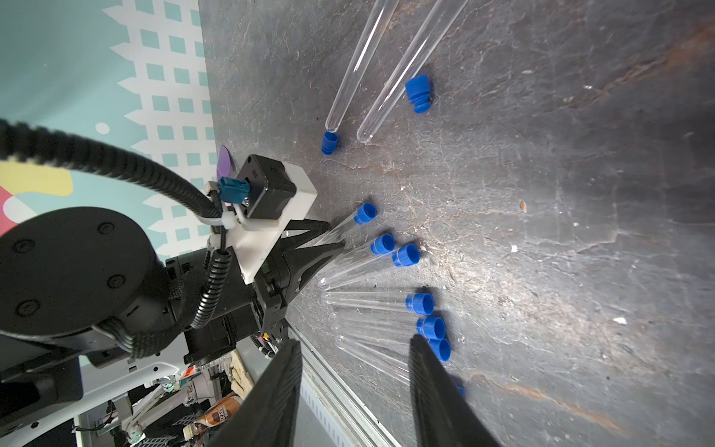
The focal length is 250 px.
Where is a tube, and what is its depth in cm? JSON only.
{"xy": [408, 72], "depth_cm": 18.4}
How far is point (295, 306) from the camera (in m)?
0.41
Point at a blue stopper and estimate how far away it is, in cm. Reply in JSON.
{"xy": [420, 303], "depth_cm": 19.6}
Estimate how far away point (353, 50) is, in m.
0.22
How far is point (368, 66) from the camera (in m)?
0.21
